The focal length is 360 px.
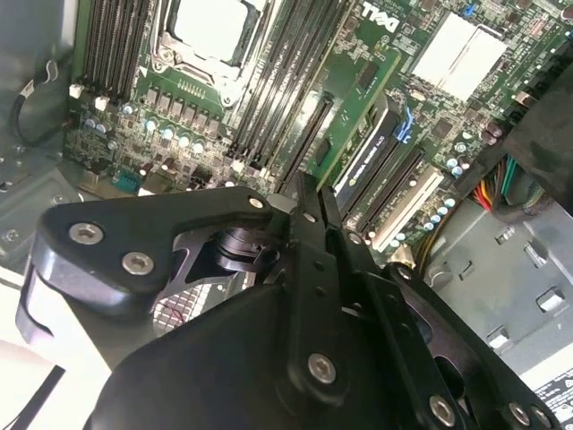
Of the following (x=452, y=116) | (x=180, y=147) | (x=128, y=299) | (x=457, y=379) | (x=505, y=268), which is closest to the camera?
(x=128, y=299)

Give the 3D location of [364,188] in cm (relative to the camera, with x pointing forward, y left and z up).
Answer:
(29.3, -6.6, 2.0)

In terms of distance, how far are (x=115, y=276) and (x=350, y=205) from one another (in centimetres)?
24.8

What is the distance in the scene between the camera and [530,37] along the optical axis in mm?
227

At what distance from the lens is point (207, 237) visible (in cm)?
10.3

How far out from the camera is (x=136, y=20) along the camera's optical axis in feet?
0.806

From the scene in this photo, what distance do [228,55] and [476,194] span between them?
206 millimetres

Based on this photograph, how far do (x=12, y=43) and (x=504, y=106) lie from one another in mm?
326

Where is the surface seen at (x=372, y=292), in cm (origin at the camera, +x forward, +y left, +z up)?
(9.7, -2.4, -2.2)

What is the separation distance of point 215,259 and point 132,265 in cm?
4.0

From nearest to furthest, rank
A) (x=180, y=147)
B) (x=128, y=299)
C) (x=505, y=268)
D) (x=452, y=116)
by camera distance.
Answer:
1. (x=128, y=299)
2. (x=505, y=268)
3. (x=452, y=116)
4. (x=180, y=147)

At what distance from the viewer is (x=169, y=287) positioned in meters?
0.094

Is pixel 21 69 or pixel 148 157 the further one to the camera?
pixel 148 157

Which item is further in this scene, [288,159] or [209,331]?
[288,159]

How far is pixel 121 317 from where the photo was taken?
71 mm

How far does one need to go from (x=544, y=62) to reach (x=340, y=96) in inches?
5.34

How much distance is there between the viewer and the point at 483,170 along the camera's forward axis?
257 millimetres

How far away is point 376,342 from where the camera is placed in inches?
3.34

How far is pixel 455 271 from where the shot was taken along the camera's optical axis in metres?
0.272

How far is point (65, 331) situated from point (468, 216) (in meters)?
0.286

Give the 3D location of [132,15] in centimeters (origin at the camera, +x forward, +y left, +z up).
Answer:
(24.6, 10.7, 13.8)

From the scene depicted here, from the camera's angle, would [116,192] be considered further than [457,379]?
Yes

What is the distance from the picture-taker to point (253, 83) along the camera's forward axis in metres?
0.262
